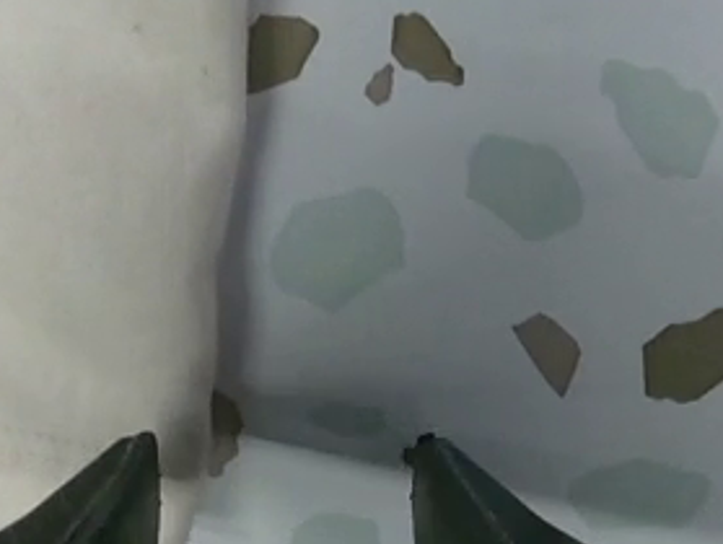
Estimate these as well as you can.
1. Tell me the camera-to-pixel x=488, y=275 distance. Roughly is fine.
14 cm
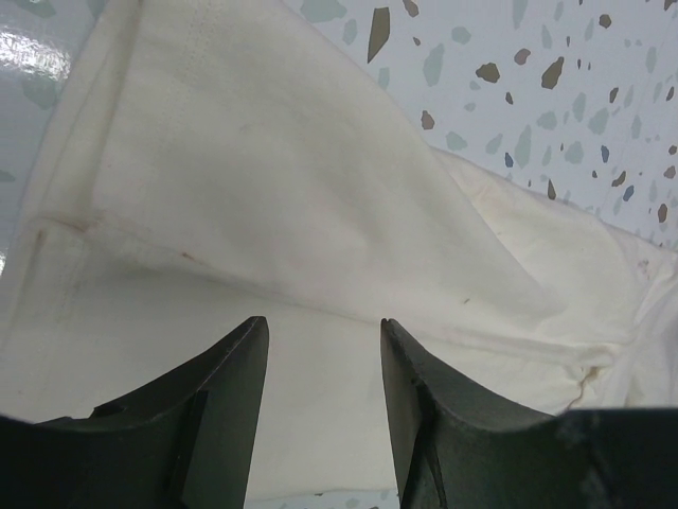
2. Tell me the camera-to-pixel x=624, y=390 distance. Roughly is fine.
46 cm
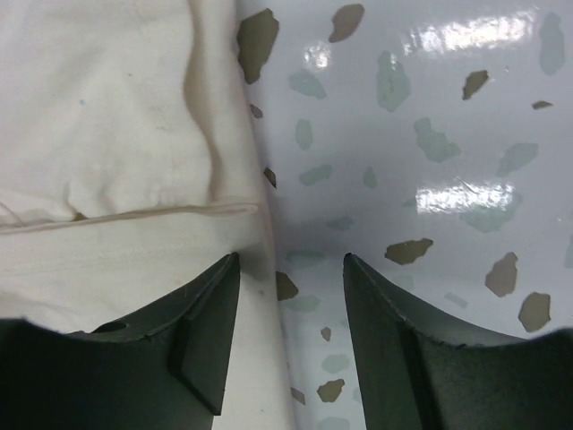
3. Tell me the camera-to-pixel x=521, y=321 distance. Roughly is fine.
15 cm
